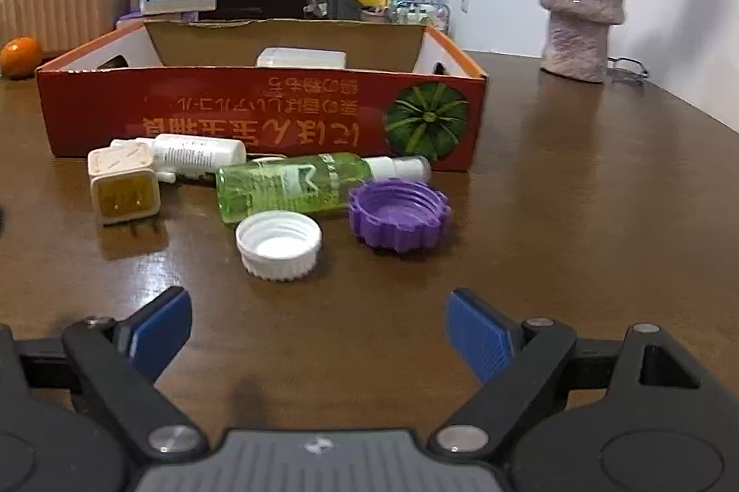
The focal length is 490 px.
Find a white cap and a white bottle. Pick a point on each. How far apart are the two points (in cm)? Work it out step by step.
White cap: at (277, 244), depth ≈ 24.1 cm
White bottle: at (192, 157), depth ≈ 30.4 cm
Gap across the image ≈ 7.5 cm
Depth gap = 30.4 - 24.1 = 6.3 cm
Distance = √(gap across the image² + depth gap²) = √(7.5² + 6.3²) = 9.8 cm
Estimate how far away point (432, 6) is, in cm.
206.0
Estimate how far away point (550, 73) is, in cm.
66.4
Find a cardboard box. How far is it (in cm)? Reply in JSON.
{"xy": [409, 92], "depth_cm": 31.6}
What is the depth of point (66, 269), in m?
0.23
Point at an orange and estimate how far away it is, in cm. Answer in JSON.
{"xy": [20, 56], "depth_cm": 55.9}
